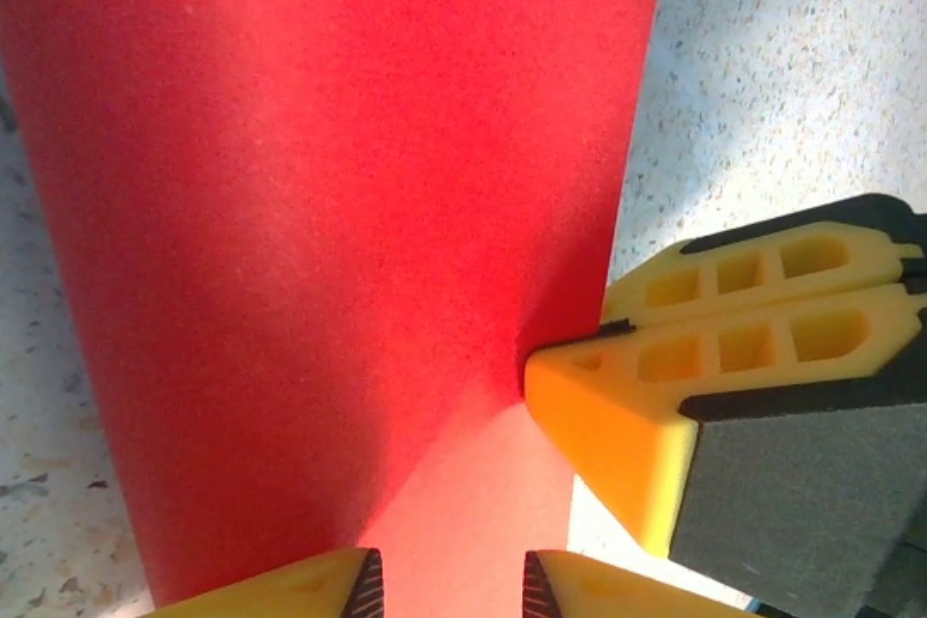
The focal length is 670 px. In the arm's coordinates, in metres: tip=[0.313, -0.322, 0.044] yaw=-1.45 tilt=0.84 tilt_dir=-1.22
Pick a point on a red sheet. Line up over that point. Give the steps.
Red sheet: pixel (328, 151)
Going straight down, the gripper lands at: (354, 521)
Error right in the picture ≈ -0.005 m
Error up in the picture ≈ 0.058 m
Picture right, in the arm's axes = (cos(yaw), sin(yaw)) = (cos(-1.45), sin(-1.45)) = (0.121, -0.993)
Picture up, in the arm's axes = (-sin(yaw), cos(yaw)) = (0.993, 0.121)
Move = error right · picture right + error up · picture up = -0.005 · (0.121, -0.993) + 0.058 · (0.993, 0.121) = (0.057, 0.012) m
Goal = tip + move = (0.313, -0.322) + (0.057, 0.012) = (0.370, -0.310) m
Distance to move = √(0.057² + 0.012²) = 0.058 m
Already lined up (within 0.02 m)? 0.058 ≥ 0.02, so no
